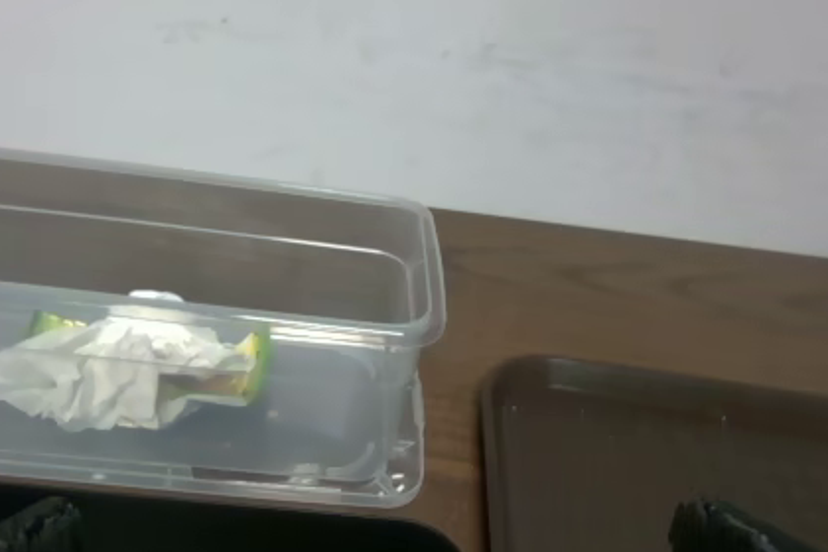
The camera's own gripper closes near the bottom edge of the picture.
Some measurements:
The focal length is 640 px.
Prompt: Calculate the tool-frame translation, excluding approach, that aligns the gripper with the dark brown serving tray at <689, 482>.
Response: Move 16.8 centimetres to the right and 16.3 centimetres down.

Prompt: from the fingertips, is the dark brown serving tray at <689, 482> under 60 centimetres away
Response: Yes.

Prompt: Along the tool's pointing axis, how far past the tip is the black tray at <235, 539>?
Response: That'd be 11.3 centimetres.

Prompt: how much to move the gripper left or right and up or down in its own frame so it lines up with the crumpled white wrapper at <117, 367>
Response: The alignment correction needed for the crumpled white wrapper at <117, 367> in gripper coordinates is 10.9 centimetres to the left and 7.0 centimetres down.

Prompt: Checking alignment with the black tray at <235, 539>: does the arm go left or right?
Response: I'd say left.

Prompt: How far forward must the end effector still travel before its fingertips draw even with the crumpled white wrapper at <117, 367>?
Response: Still 16.0 centimetres.

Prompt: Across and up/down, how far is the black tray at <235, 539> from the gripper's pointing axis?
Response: To center the black tray at <235, 539> on the tool axis, the gripper moves 5.5 centimetres to the left and 11.9 centimetres down.

